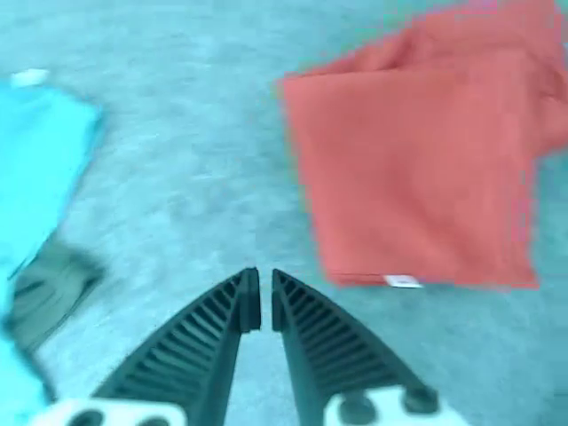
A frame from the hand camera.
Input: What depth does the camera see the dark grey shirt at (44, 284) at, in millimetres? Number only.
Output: 283
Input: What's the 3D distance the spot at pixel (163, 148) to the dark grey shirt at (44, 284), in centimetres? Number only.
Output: 12.7
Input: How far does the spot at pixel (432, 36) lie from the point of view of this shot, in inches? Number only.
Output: 10.8
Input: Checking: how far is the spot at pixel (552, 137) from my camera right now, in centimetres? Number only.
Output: 24.7
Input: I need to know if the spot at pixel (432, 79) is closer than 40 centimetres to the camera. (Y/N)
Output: Y
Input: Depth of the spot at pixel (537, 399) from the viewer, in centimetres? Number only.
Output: 26.2
